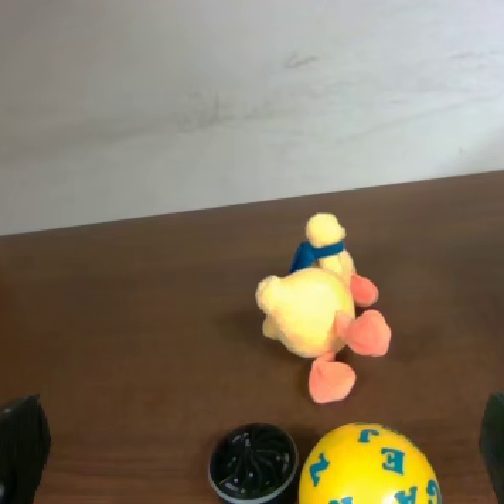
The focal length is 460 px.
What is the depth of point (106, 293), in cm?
50.1
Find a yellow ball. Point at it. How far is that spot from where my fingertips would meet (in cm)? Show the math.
Where the fingertips would meet: at (263, 418), depth ≈ 9.5 cm
Yellow ball: at (368, 472), depth ≈ 20.8 cm
Forward = object depth - fingertip depth = 20.8 - 9.5 = 11.3 cm
Right of the fingertips ≈ 4.7 cm
Down from the fingertips ≈ 6.5 cm
Straight-line distance = sqrt(forward^2 + right^2 + down^2) = sqrt(11.3^2 + 4.7^2 + 6.5^2) = 13.9 cm
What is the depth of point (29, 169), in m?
0.661
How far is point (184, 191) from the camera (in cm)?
65.2
